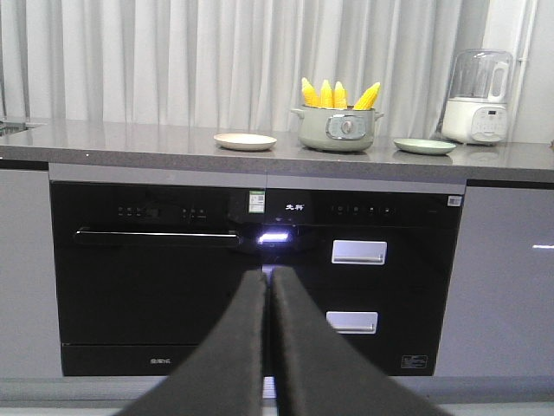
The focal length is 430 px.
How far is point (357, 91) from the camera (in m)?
1.760
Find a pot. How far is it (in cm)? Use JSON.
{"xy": [327, 129], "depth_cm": 127.5}
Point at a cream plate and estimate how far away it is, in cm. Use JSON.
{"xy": [441, 147], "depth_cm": 136.4}
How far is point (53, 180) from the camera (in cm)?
114.6
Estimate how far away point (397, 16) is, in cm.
169.1
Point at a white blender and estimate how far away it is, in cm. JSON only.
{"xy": [476, 114], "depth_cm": 162.2}
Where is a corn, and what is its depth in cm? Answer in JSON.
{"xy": [366, 101], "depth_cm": 136.1}
